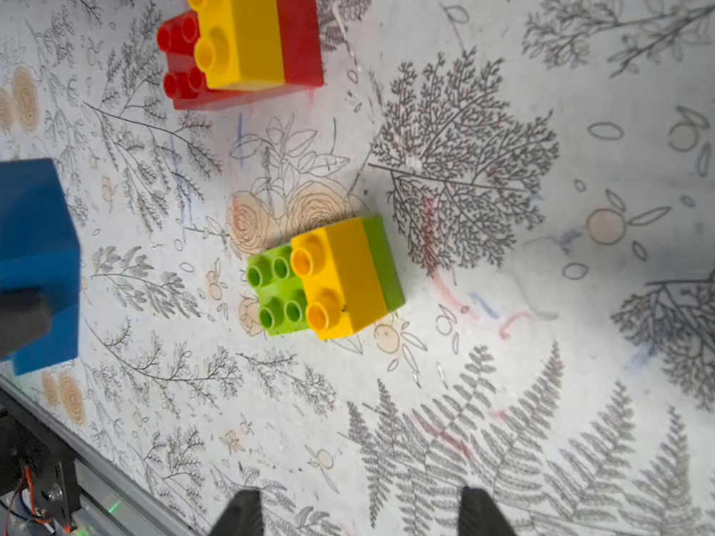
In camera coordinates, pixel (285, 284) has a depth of 18.8cm.
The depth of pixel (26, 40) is 29.7cm.
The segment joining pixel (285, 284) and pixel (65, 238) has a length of 7.9cm.
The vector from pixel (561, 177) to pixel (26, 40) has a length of 33.1cm.
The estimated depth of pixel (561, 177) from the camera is 12.8cm.
